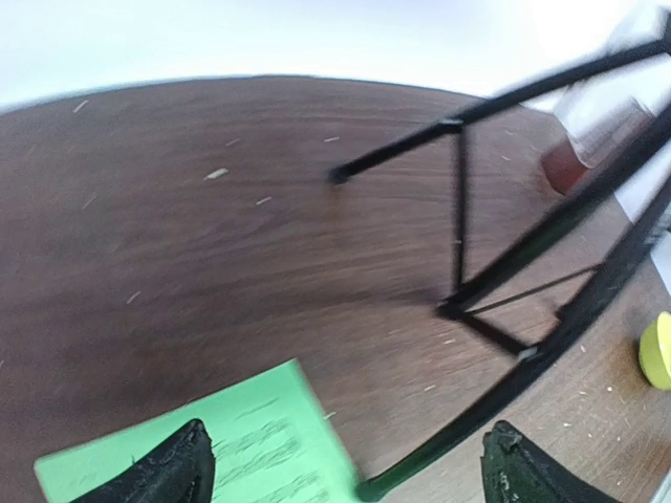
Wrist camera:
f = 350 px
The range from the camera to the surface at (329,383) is 25 cm.
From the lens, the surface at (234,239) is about 29 cm away.
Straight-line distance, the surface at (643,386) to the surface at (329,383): 44 cm.
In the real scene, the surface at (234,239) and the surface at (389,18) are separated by 38 cm, point to point.
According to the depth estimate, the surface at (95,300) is 23 cm from the camera.
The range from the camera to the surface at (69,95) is 31 cm.
